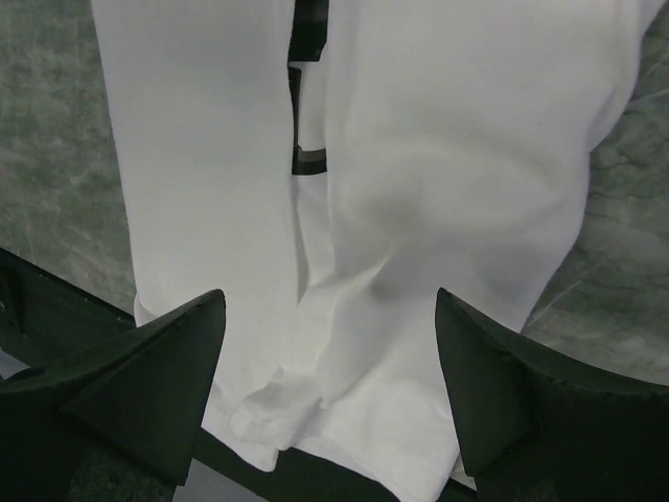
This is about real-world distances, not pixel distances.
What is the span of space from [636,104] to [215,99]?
167mm

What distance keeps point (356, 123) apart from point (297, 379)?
5.61 inches

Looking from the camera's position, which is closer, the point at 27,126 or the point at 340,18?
the point at 340,18

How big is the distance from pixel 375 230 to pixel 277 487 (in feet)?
0.794

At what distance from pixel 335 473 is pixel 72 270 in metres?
0.241

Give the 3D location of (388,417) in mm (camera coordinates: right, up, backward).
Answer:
(27, -99, -240)

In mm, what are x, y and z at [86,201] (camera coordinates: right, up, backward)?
(-166, 31, -263)

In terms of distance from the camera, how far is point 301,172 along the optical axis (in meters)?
0.187

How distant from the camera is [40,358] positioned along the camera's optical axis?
37.9 centimetres

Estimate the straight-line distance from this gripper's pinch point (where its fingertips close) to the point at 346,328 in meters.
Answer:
0.072

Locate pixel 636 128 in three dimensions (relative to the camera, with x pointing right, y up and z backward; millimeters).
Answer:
(98, 40, -135)

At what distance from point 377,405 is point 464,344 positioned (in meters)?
0.144

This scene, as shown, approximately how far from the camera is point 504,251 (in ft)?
0.554

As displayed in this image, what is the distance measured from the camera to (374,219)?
18.4cm

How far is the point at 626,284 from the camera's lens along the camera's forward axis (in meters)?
0.157

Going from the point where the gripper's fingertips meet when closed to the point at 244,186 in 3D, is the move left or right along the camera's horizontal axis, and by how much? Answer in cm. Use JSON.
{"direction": "left", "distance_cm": 4.3}

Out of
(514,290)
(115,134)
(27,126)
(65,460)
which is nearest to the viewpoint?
(65,460)

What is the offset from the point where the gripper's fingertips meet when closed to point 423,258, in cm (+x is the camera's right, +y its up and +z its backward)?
(4.2, 1.4, -3.5)

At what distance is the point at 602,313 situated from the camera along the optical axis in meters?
0.166

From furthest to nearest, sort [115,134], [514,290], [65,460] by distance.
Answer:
[115,134]
[514,290]
[65,460]

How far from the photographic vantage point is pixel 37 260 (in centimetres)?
31.7

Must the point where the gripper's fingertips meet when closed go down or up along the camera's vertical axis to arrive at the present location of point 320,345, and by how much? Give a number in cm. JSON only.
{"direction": "down", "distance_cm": 3.4}

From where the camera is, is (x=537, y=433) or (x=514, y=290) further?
(x=514, y=290)

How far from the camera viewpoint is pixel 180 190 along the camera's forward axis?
0.222 meters

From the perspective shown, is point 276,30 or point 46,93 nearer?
point 276,30

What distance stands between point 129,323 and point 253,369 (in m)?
0.109

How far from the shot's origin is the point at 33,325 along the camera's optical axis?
14.12 inches
